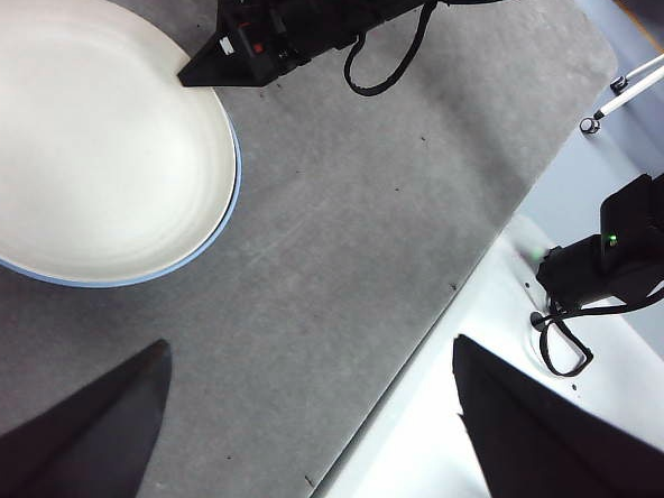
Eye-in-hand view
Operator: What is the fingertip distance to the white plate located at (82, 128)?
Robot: 0.280 metres
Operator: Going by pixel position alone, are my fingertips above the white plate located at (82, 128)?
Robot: no
